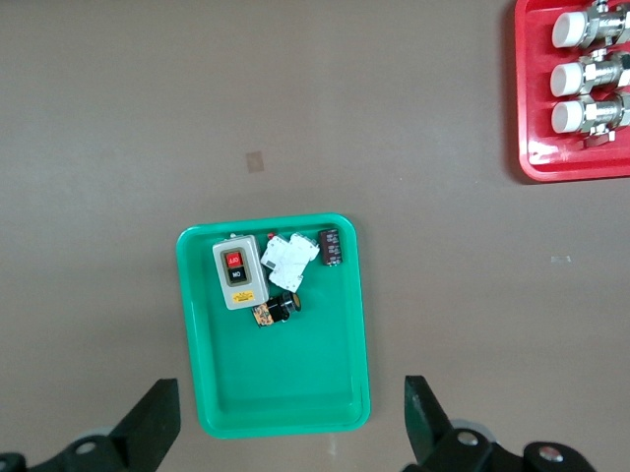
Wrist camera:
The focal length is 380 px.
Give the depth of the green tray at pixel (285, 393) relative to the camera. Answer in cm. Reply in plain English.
The depth of the green tray at pixel (285, 393) is 60.1 centimeters.
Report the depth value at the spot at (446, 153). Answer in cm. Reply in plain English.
Measured from the camera, the spot at (446, 153) is 55.2 centimeters away.
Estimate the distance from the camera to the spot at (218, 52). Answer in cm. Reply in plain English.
The distance between the camera and the spot at (218, 52) comes out to 54.8 centimeters.
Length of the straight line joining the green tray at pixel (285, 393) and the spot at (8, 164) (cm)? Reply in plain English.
As the crow flies, the green tray at pixel (285, 393) to the spot at (8, 164) is 55.6 centimeters.
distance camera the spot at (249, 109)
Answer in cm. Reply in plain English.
Seen from the camera, the spot at (249, 109) lies at a depth of 55.6 centimeters.
